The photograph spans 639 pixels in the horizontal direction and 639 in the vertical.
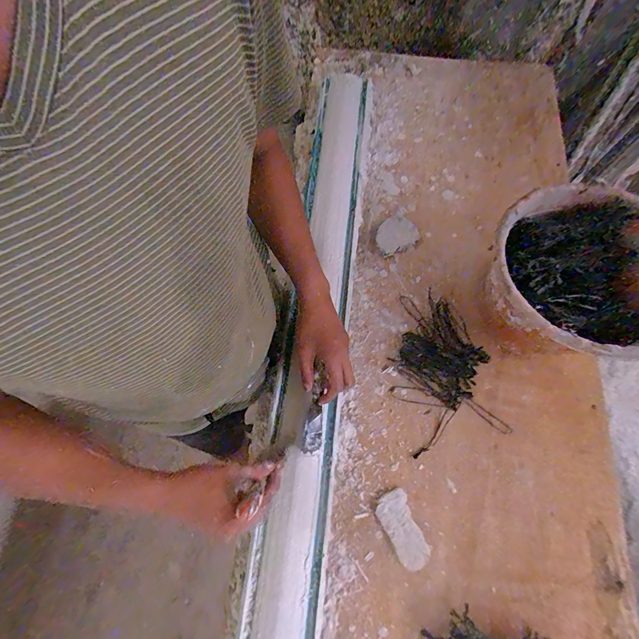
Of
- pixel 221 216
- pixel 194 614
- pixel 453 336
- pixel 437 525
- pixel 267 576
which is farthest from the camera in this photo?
pixel 194 614

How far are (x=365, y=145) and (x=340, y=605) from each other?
0.828 metres

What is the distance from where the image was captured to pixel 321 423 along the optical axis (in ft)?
1.726

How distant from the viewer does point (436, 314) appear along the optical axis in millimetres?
649

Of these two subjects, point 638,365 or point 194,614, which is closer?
point 194,614

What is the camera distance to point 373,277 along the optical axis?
67.4 centimetres

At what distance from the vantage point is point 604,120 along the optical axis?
85.6 cm

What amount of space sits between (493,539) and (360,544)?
0.210 m

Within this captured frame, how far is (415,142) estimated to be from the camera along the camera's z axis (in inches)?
30.31

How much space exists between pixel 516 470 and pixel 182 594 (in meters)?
1.254

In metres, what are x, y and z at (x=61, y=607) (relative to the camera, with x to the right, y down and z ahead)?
(-0.914, 1.020, 1.200)

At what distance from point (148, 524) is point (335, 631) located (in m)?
1.076

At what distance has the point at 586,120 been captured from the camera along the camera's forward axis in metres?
0.917

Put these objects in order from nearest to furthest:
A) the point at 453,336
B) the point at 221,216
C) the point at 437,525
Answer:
1. the point at 221,216
2. the point at 437,525
3. the point at 453,336

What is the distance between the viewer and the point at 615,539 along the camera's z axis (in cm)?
53.2

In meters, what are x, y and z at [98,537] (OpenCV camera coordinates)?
(-0.822, 0.812, 1.265)

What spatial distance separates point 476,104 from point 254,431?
35.61 inches

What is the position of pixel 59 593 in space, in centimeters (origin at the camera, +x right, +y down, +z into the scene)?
(-93.1, 98.3, 121.6)

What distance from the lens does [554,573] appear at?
20.44 inches

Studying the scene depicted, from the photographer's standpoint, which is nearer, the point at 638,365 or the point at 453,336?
the point at 453,336

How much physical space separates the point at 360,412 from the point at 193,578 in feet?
3.651

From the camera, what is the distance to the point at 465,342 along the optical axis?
0.627 metres

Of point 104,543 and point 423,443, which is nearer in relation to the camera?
point 423,443
